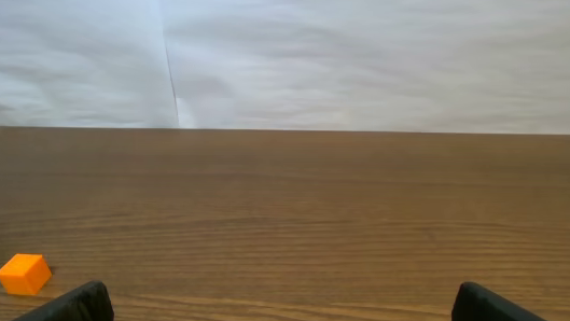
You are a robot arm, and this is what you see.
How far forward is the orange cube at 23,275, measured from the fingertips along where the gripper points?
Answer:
Approximately 16.2 cm
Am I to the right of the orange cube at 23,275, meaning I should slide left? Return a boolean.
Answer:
True
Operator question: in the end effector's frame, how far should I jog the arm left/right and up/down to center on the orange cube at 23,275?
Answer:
Left: 23.4 cm / down: 13.9 cm
